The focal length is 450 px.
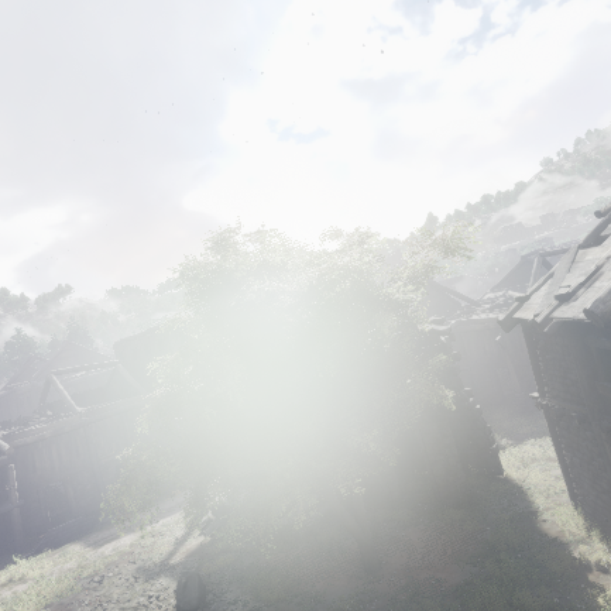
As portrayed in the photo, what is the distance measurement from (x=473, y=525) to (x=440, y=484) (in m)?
2.29

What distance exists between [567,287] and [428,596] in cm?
930

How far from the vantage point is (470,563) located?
47.2 ft

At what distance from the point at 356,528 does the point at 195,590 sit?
5374mm

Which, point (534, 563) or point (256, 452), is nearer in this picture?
point (256, 452)

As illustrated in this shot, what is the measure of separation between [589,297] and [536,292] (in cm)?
319

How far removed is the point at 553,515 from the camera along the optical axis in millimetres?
16130

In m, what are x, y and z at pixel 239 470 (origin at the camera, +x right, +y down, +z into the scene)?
(-1.50, 3.59, 10.36)

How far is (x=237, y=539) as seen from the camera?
1912cm

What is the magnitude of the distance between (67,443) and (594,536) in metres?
26.6

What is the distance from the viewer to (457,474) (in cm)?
1805

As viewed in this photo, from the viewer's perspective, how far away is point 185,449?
11.8m

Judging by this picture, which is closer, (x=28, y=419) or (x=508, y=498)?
(x=508, y=498)

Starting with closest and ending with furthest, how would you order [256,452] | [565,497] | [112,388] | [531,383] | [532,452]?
[256,452]
[565,497]
[532,452]
[531,383]
[112,388]

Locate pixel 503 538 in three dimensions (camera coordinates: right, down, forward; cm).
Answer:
(603, 706, 1504)

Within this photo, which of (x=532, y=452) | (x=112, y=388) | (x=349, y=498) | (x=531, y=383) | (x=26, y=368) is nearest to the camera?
(x=349, y=498)

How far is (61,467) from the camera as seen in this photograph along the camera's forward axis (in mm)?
27232

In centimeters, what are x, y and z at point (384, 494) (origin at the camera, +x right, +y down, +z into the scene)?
(324, 780, 2007)

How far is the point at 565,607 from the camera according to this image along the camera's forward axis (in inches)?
452

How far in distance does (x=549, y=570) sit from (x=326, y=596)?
6151mm

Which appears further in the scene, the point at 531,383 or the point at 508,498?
the point at 531,383

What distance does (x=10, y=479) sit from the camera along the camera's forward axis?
77.1 ft

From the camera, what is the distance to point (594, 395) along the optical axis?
12.7 m
